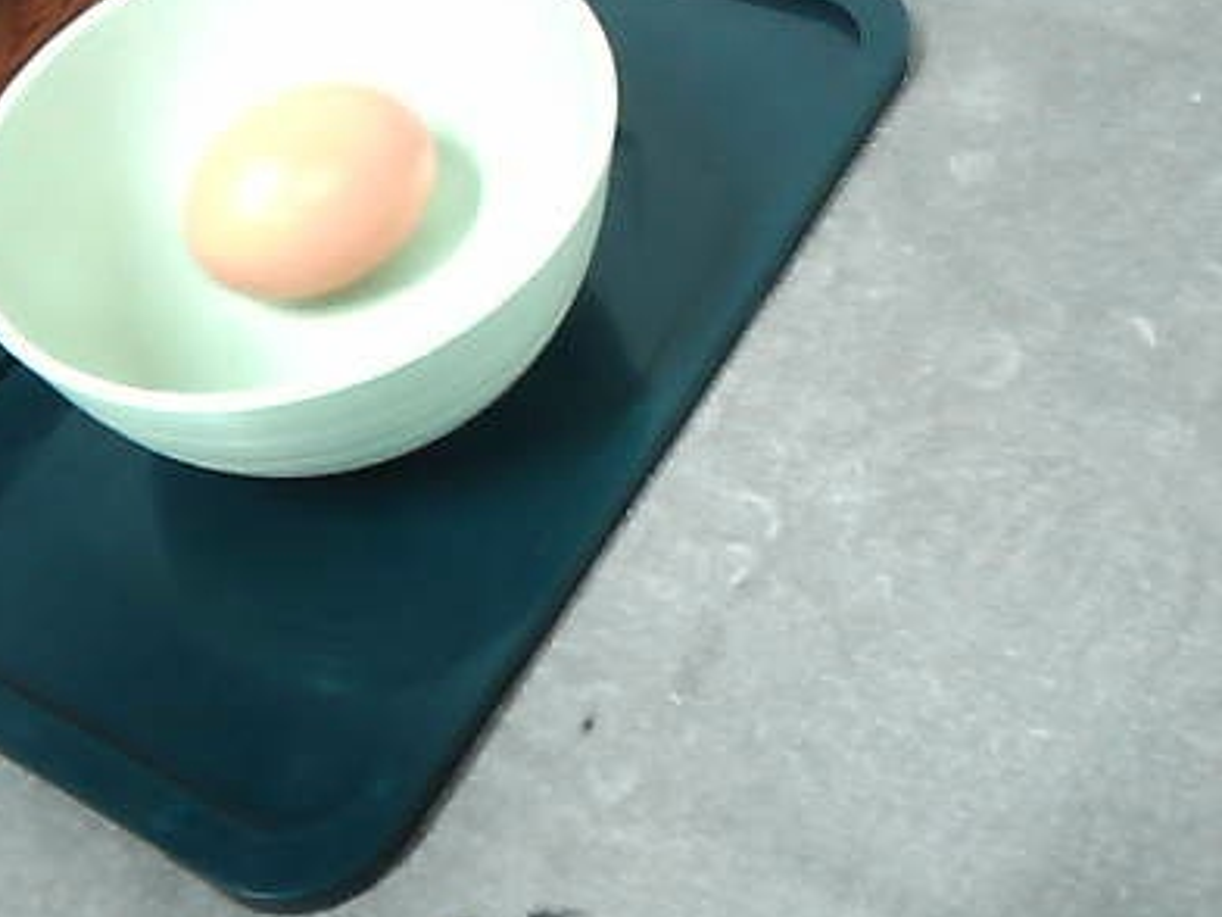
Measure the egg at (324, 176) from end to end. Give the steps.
True span ≈ 5.4 cm
Edge pixels: (221, 280), (398, 103)
Apparent span = sqrt((398 - 221)^2 + (280 - 103)^2) = 250 px
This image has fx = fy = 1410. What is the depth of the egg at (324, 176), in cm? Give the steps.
Depth = focal length * true span / apparent span = 1410 * 5.4 / 250 = 30.5 cm
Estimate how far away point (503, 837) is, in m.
0.27
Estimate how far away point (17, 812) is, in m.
0.29
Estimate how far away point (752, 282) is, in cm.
31.3
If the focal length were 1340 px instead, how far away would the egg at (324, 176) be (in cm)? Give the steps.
Depth = focal length * true span / apparent span = 1340 * 5.4 / 250 = 28.9 cm
